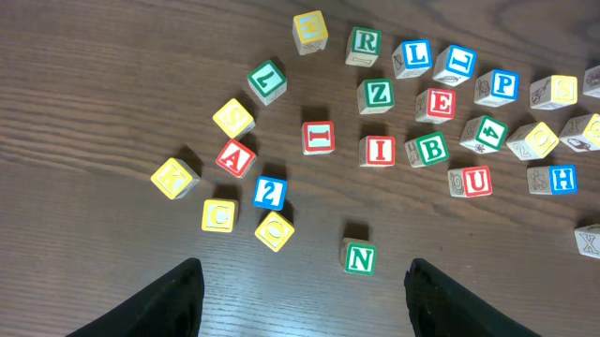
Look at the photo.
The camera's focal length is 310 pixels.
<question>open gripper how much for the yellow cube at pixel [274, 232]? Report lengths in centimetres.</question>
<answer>Just about 3.0 cm.</answer>
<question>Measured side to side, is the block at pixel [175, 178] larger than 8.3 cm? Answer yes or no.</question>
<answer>No.</answer>
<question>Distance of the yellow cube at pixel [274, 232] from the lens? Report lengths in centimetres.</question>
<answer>Approximately 30.2 cm.</answer>
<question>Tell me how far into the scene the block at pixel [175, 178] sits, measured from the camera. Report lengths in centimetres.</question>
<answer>Estimated at 29.6 cm.</answer>
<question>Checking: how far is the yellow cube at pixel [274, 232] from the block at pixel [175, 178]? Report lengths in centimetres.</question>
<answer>Roughly 11.0 cm.</answer>
